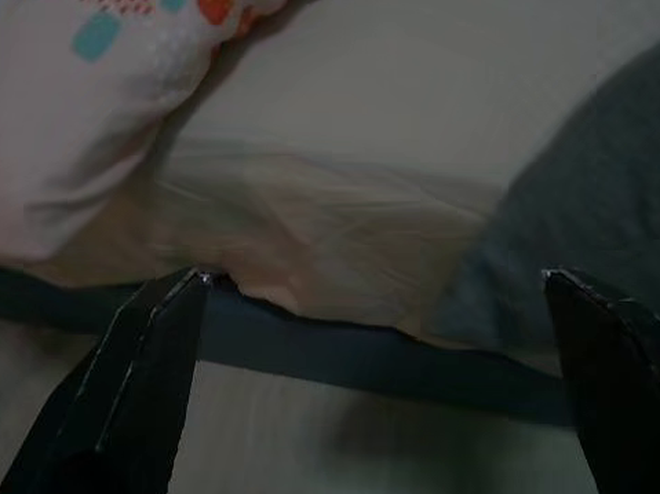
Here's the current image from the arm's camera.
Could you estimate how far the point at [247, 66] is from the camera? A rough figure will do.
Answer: 504 millimeters
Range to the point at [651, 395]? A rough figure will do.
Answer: 76 millimeters
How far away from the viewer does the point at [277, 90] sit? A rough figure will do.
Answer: 492 millimeters
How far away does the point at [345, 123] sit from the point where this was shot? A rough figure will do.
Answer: 476 millimeters
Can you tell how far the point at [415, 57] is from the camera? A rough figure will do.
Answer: 534 millimeters
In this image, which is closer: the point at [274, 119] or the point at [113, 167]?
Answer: the point at [113, 167]
